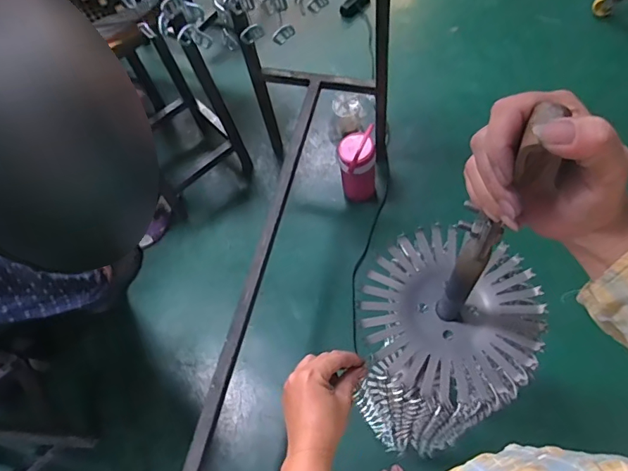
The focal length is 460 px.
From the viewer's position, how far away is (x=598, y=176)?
0.229 metres

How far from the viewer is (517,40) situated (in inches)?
66.29

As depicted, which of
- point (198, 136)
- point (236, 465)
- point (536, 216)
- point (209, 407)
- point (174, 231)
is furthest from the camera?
point (198, 136)

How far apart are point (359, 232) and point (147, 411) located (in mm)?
782

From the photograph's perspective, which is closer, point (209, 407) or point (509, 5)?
point (209, 407)

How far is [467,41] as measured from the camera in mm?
1678

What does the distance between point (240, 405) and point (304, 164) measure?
30.68 inches

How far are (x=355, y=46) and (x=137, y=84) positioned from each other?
34.44 inches

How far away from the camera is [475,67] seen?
166.7 cm

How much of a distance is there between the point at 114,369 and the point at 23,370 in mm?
211

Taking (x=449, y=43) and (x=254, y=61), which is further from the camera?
(x=449, y=43)

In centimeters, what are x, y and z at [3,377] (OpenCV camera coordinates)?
(-78.9, 36.2, 122.2)

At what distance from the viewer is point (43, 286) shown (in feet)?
3.594

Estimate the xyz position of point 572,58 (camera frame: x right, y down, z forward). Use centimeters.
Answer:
(98.0, -67.0, 168.9)

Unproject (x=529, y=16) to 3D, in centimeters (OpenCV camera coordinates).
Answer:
(81.0, -82.4, 168.7)

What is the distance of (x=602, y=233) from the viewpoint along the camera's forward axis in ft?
0.869

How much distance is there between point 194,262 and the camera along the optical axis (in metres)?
1.451

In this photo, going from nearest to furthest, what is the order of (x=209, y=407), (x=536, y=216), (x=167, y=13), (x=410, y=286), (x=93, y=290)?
(x=536, y=216), (x=410, y=286), (x=167, y=13), (x=209, y=407), (x=93, y=290)

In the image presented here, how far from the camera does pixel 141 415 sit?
1.236m

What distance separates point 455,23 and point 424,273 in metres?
1.485

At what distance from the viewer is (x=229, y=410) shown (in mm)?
1221

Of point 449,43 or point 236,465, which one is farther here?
point 449,43

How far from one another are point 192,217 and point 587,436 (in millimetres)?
1273
